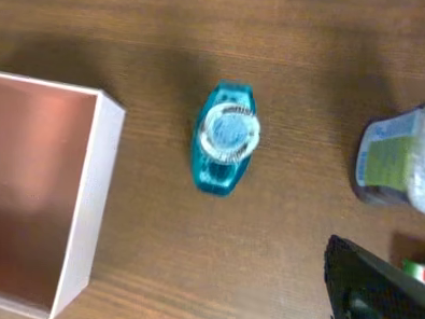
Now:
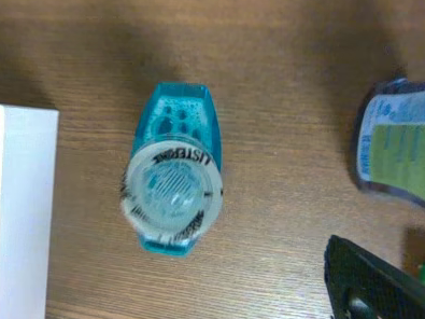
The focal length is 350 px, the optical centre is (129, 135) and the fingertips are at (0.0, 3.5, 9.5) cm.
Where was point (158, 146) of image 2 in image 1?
[224, 105]
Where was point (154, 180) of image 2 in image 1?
[220, 124]
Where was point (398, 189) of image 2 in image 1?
[383, 186]
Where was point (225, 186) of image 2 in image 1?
[250, 183]
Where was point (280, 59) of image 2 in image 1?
[301, 90]
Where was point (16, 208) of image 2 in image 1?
[95, 173]
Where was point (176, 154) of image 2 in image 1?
[235, 110]
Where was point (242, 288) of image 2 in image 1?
[256, 269]
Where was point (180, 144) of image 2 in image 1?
[237, 105]
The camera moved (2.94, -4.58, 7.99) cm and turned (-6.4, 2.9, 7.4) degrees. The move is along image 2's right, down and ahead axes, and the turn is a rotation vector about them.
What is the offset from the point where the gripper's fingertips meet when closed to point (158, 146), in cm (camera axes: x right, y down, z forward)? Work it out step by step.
Match in image 1: (224, 105)
Lens distortion: small
Corrected for the turn = (224, 105) rotated by (6.4, -2.9, -7.4) degrees = (200, 55)
Disparity in y = 55 − 146 = -91 px
Pixels from centre = 55 − 135 = -80 px
Depth = (focal length × move down − pixels from centre × move ahead) ÷ disparity = (350 × (-4.58) − (-80) × 7.99) ÷ (-91) = (-1603 − (-639.2)) ÷ (-91) = -963.8 ÷ (-91) = 10.6 cm
Right of the camera = (x − centre x) × depth ÷ focal length = (158 − 129) × 10.6 ÷ 350 = 0.9 cm
Down from the camera = (y − centre y) × depth ÷ focal length = (146 − 135) × 10.6 ÷ 350 = 0.3 cm
From the fingertips = (right, down, depth) − fingertips = (0.9, 0.3, 10.6) − (0.0, 3.5, 9.5) = (0.9, -3.2, 1.1) cm
Between the fingers? no
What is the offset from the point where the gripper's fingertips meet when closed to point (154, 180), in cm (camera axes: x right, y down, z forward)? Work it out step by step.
Match in image 1: (220, 124)
Lens distortion: small
Corrected for the turn = (220, 124) rotated by (6.4, -2.9, -7.4) degrees = (198, 74)
Disparity in y = 74 − 180 = -106 px
Pixels from centre = 74 − 135 = -61 px
Depth = (focal length × move down − pixels from centre × move ahead) ÷ disparity = (350 × (-4.58) − (-61) × 7.99) ÷ (-106) = (-1603 − (-487.39)) ÷ (-106) = -1115.61 ÷ (-106) = 10.5 cm
Right of the camera = (x − centre x) × depth ÷ focal length = (154 − 129) × 10.5 ÷ 350 = 0.8 cm
Down from the camera = (y − centre y) × depth ÷ focal length = (180 − 135) × 10.5 ÷ 350 = 1.4 cm
From the fingertips = (right, down, depth) − fingertips = (0.8, 1.4, 10.5) − (0.0, 3.5, 9.5) = (0.8, -2.1, 1.0) cm
Between the fingers? no
